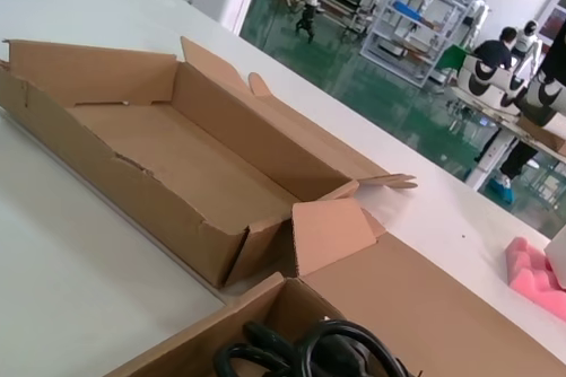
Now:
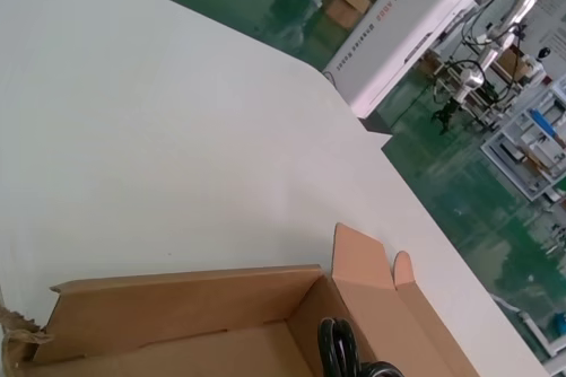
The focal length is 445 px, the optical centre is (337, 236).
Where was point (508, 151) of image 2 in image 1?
[388, 50]
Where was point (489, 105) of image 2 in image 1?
[355, 11]
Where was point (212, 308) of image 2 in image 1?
[109, 78]
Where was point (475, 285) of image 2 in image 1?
[330, 99]
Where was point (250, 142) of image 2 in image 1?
[109, 26]
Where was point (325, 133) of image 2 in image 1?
[174, 22]
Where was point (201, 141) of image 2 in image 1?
[68, 26]
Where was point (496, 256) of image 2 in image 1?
hidden
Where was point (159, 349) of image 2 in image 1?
[86, 108]
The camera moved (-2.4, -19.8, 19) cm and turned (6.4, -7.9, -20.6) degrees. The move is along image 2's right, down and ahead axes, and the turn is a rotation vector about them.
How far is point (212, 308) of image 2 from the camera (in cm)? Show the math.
In image 1: (109, 78)
Lens distortion: small
Without the rotation = (109, 78) rotated by (-6.4, 7.9, 20.6) degrees = (242, 84)
Shift in y = 84 − 308 = -224 px
Pixels from centre = 84 − 236 = -152 px
Depth = (focal length × move down − pixels from centre × move ahead) / shift = (445 × (-19.8) − (-152) × 19) / (-224) = (-8811 − (-2888)) / (-224) = -5923 / (-224) = 26.4 cm
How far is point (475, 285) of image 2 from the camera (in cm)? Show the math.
In image 1: (330, 99)
Lens distortion: small
Without the rotation = (330, 99) rotated by (-6.4, 7.9, 20.6) degrees = (429, 166)
Shift in y = 166 − 285 = -119 px
Pixels from centre = 166 − 236 = -70 px
Depth = (focal length × move down − pixels from centre × move ahead) / shift = (445 × (-19.8) − (-70) × 19) / (-119) = (-8811 − (-1330)) / (-119) = -7481 / (-119) = 62.9 cm
